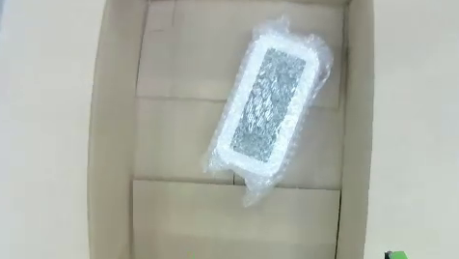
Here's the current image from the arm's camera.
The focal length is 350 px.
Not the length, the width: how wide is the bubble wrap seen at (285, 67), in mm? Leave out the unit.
78

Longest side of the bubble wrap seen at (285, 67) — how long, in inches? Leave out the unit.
6.1

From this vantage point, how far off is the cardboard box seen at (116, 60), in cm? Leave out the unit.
32.8

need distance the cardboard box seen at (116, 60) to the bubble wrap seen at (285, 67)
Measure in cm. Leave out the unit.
17.7

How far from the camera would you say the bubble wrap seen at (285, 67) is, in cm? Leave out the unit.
33.6

